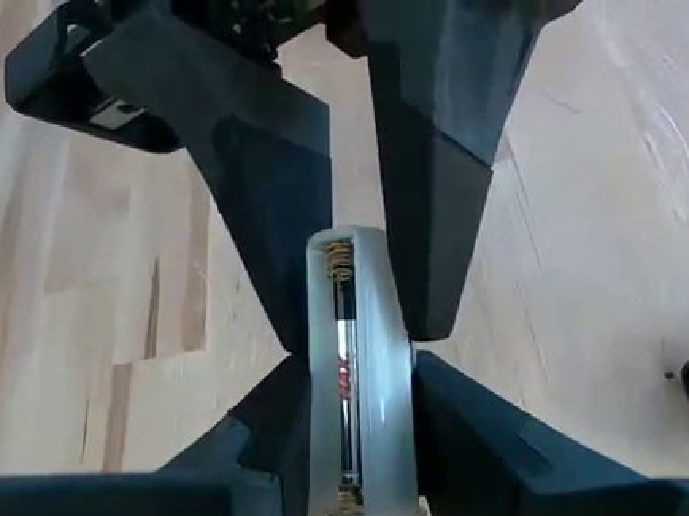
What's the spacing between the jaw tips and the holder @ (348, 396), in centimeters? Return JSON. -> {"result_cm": 2.3}
